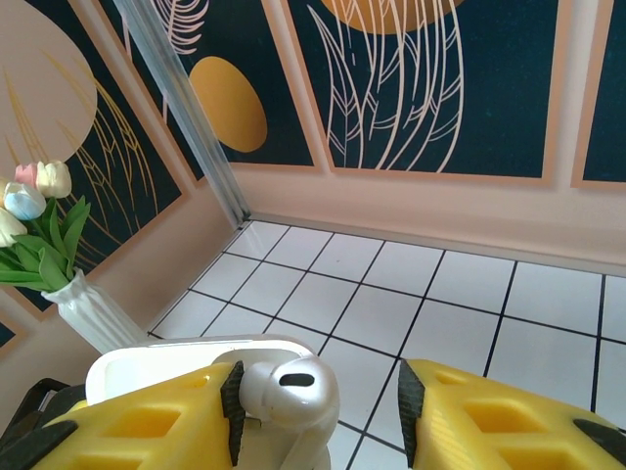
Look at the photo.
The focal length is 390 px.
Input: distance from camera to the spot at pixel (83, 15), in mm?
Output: 573 mm
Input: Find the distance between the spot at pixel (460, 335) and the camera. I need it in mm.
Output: 478 mm
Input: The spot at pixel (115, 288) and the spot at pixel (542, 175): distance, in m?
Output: 0.676 m
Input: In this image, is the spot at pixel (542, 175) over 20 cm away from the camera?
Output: yes
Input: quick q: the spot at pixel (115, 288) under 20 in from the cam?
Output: no
